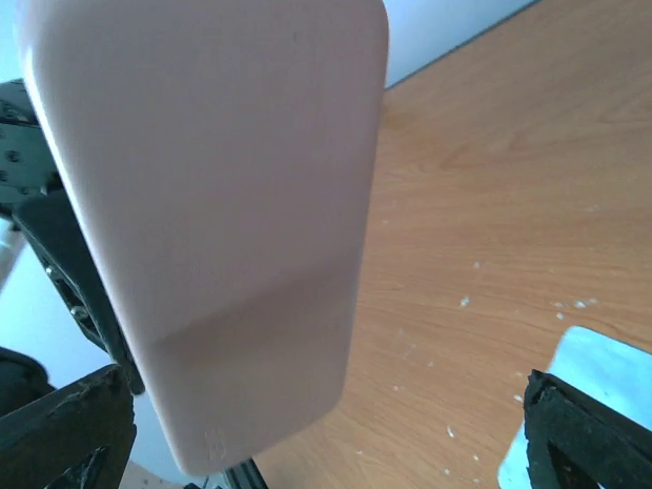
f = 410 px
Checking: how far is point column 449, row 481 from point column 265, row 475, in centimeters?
About 36.4 centimeters
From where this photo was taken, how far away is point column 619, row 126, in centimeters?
About 33.4 centimeters
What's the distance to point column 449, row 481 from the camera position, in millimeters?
About 337 millimeters
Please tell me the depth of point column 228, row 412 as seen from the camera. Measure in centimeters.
About 14.4 centimeters
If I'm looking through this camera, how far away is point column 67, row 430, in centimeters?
About 7.2 centimeters
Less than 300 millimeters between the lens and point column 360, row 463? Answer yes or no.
No
